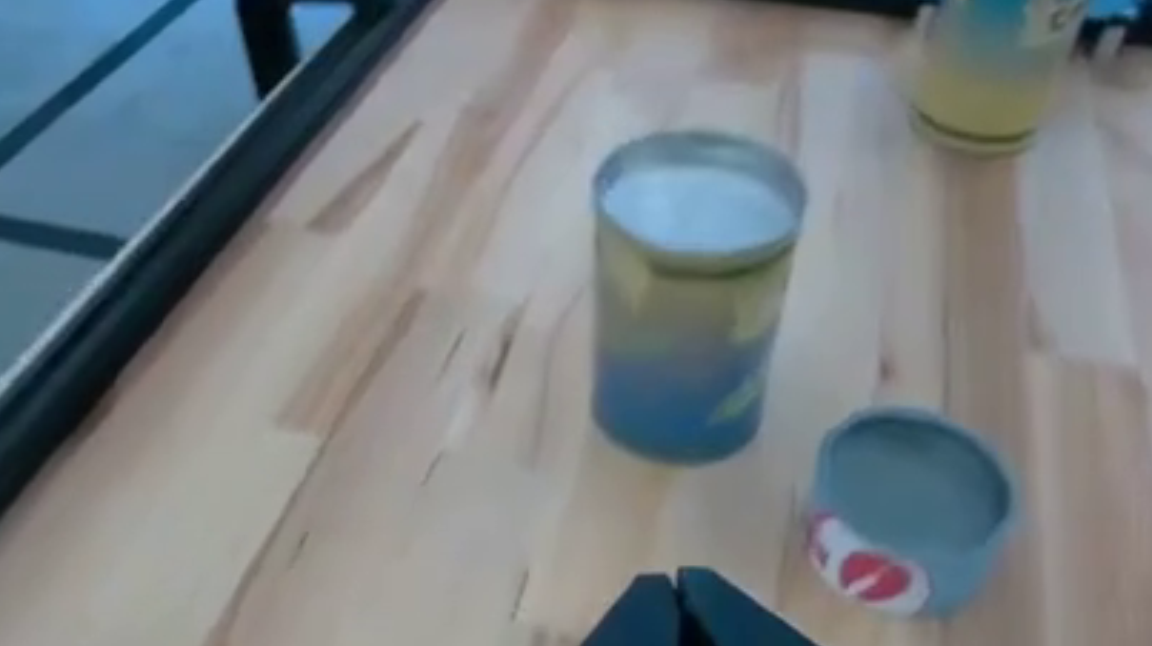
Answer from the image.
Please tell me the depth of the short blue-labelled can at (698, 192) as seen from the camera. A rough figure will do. about 29 centimeters
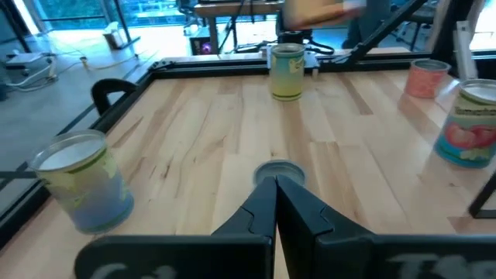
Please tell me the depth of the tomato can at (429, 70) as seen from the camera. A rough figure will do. about 47 centimeters
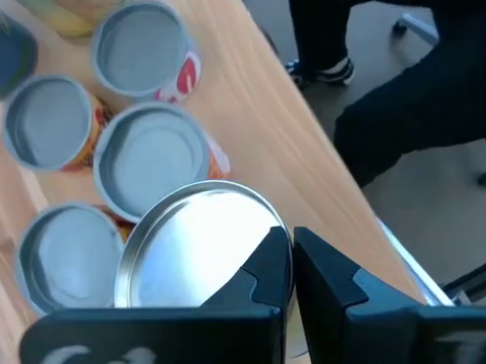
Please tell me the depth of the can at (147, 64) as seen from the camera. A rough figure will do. about 21 centimeters
